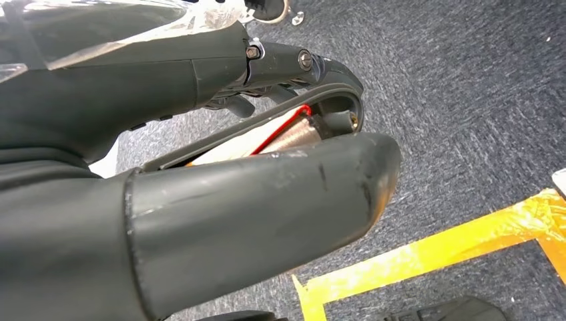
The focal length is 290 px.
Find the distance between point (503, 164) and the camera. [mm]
Around 510 mm
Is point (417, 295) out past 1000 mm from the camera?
No
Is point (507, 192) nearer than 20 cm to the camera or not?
No
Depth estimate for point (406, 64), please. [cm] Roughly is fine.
Around 67 cm
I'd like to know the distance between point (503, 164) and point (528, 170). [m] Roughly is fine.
Around 0.04 m
